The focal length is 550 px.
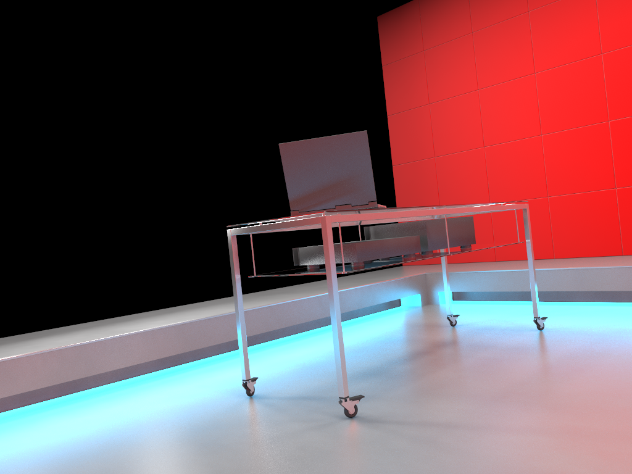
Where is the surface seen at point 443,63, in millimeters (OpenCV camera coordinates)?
(1158, -1578, 4973)

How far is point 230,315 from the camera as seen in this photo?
2.98 m

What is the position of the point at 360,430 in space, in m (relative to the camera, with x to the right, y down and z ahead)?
(0.14, 0.60, 1.69)

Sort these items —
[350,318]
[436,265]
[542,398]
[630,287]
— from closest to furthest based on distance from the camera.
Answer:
1. [542,398]
2. [630,287]
3. [350,318]
4. [436,265]

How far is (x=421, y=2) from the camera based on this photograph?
5088mm

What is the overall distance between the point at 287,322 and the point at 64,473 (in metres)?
1.78

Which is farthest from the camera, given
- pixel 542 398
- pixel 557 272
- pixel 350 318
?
pixel 350 318

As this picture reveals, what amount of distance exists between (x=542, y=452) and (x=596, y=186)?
3272 mm

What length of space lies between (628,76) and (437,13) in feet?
5.86

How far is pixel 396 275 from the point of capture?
4.36m

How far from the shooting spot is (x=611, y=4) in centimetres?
398

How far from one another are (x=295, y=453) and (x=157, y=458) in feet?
1.38

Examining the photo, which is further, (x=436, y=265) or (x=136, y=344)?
(x=436, y=265)

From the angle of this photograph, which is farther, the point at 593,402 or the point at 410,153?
the point at 410,153

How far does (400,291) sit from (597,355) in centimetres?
187

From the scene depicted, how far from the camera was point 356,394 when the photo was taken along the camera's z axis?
81.6 inches

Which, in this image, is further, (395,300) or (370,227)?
(395,300)

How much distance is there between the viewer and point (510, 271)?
3.82 m

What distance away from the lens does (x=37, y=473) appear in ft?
5.27

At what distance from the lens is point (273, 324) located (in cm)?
318

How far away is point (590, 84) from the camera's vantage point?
13.5 feet

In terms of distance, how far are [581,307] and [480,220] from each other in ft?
4.92

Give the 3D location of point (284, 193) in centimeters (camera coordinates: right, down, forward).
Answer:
(-25, -35, 440)
